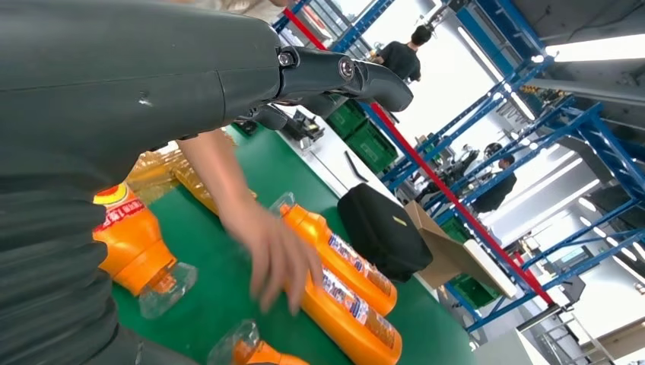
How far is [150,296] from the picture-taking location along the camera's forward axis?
0.978 feet

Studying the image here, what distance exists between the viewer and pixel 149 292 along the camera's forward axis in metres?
0.298
